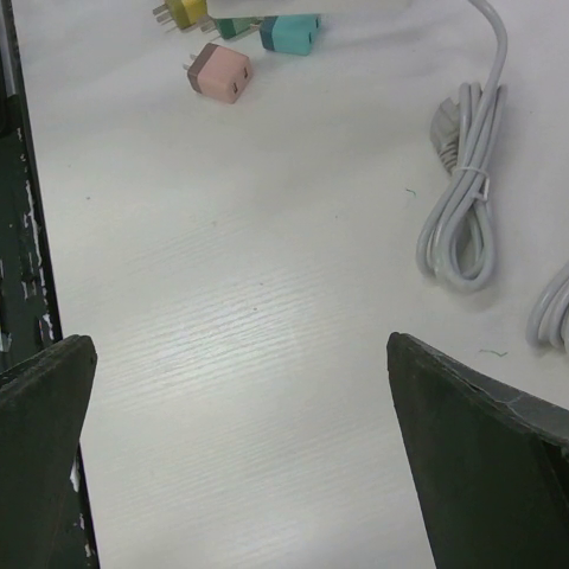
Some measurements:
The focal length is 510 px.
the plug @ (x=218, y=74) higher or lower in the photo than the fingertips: Higher.
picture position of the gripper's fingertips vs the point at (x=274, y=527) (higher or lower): Higher.
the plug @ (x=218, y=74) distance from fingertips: 0.366 m.
